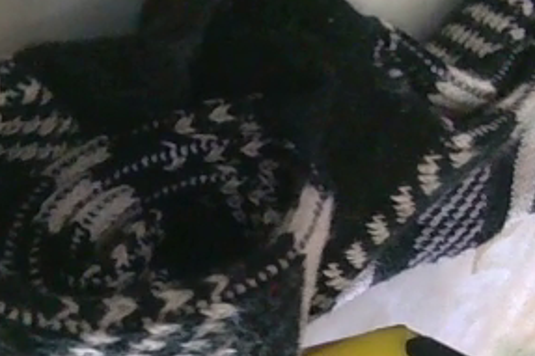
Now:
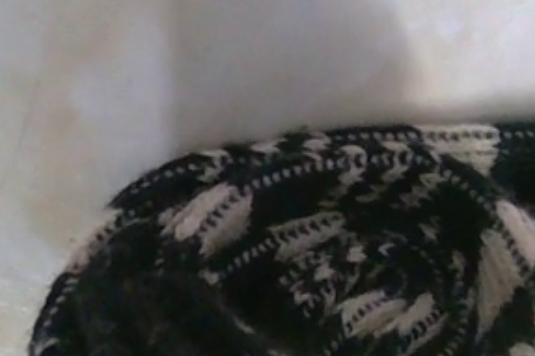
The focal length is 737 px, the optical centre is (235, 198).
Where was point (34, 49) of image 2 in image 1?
out of view
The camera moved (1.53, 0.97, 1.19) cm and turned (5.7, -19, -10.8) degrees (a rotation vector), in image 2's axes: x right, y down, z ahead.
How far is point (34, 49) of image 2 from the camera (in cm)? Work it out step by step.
Match in image 1: out of view, so can't triangulate
Estimated depth ≈ 7.8 cm
